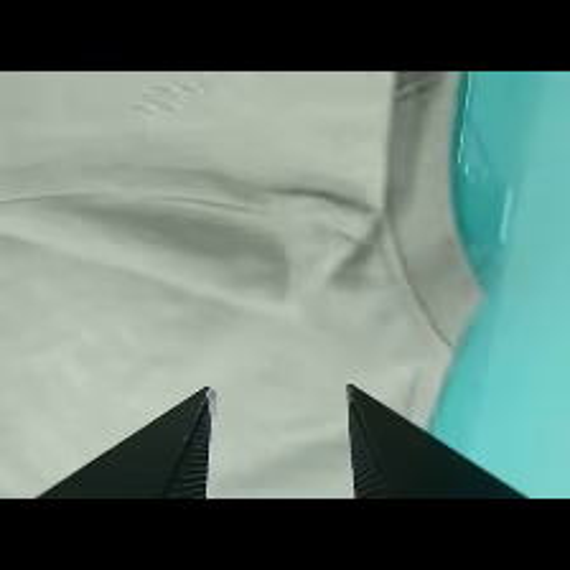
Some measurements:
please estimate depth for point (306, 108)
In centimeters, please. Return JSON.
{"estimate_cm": 21.7}
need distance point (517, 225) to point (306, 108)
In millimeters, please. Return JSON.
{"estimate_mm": 91}
